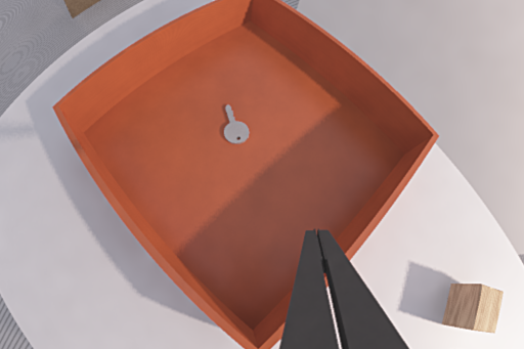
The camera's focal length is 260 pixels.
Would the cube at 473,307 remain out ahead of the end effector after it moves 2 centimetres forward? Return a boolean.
True
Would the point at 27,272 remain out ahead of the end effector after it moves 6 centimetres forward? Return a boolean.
False
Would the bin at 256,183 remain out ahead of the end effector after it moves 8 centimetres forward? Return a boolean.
True
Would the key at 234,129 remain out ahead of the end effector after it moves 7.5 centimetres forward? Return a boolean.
True
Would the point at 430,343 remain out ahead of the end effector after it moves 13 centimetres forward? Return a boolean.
False
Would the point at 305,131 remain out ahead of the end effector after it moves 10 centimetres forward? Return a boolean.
True
